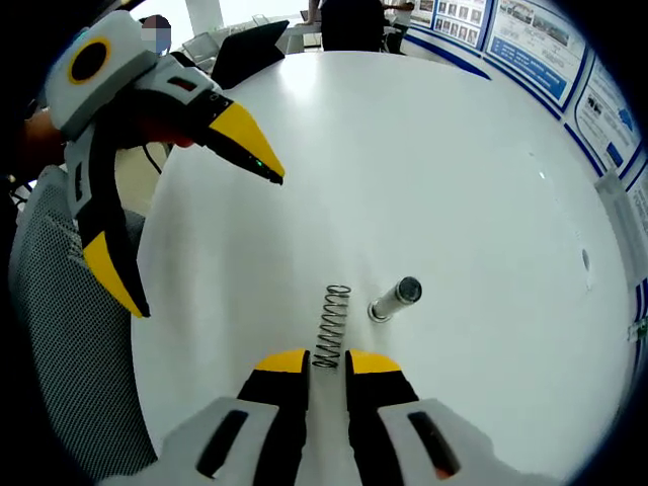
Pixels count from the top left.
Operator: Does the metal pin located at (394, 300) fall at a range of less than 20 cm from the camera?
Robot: yes
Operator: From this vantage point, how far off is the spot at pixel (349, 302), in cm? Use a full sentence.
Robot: The distance from the camera to the spot at pixel (349, 302) is 13.4 cm.
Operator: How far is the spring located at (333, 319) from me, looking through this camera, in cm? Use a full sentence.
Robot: Relative to the camera, the spring located at (333, 319) sits at a depth of 12.9 cm.
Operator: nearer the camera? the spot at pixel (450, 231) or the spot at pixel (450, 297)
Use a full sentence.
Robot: Of the spot at pixel (450, 231) and the spot at pixel (450, 297), the shallower in depth is the spot at pixel (450, 297).
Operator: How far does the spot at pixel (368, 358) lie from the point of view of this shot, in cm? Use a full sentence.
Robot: From the look of it, the spot at pixel (368, 358) is 9.0 cm from the camera.
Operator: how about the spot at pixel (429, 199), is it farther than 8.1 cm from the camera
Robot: yes
